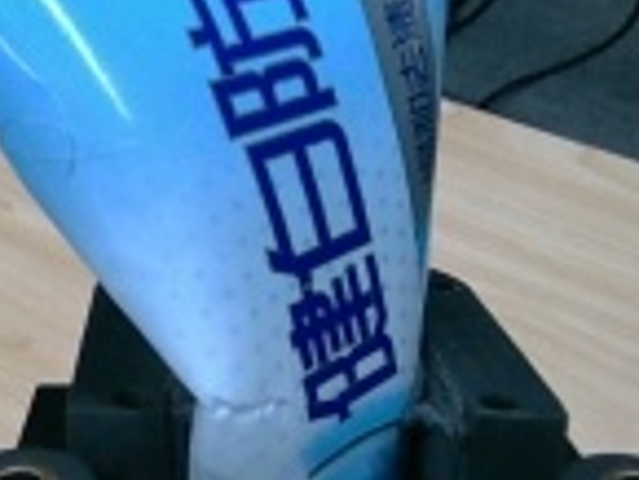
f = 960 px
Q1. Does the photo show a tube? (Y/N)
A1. Y

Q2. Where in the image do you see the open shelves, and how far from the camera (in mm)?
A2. open shelves not found

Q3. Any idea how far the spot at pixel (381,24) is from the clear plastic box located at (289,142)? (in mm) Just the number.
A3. clear plastic box not visible

